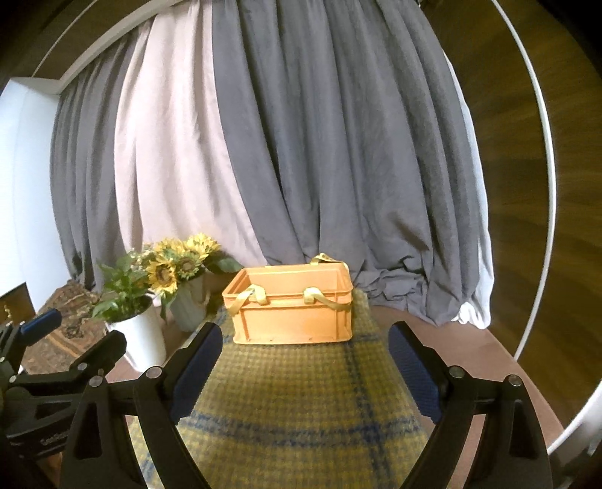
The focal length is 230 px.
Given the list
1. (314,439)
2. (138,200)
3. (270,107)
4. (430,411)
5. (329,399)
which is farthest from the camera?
(138,200)

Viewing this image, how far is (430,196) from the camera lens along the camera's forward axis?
49.4 cm

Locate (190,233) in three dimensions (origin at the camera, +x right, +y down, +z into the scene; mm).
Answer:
(-367, -83, 682)

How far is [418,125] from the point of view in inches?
17.54

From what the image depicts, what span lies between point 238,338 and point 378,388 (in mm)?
342

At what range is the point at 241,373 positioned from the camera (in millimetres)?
430

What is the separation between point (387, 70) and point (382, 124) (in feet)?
0.548

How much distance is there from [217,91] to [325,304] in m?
0.694

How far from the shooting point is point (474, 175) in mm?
441

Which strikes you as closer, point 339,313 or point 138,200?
point 339,313

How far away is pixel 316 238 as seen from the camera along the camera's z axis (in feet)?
2.189

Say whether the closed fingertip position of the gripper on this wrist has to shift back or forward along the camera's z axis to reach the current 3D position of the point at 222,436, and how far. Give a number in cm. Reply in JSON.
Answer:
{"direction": "forward", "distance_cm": 14.7}

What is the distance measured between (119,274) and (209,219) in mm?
323

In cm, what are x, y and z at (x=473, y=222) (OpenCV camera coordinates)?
(40.5, -8.7, 44.4)

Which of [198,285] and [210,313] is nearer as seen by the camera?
[198,285]

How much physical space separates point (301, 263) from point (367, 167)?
337mm

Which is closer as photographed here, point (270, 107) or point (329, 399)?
point (329, 399)

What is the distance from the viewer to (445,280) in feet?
1.680

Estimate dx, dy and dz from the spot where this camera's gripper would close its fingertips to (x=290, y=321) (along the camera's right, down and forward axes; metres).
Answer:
(-0.033, 0.104, 0.380)

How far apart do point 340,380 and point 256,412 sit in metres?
0.171

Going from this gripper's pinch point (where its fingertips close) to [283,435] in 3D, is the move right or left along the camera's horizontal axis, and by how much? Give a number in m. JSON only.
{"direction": "left", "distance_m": 0.034}

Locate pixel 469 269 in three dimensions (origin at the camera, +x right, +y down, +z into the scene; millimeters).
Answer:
(409, 26, 472)

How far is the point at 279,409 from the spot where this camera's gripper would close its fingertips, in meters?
0.312

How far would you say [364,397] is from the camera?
1.152 feet

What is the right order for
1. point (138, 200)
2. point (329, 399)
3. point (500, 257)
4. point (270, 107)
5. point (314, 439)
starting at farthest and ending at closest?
1. point (138, 200)
2. point (270, 107)
3. point (500, 257)
4. point (329, 399)
5. point (314, 439)

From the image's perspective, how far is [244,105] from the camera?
0.514 meters

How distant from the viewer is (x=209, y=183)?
61.8 cm
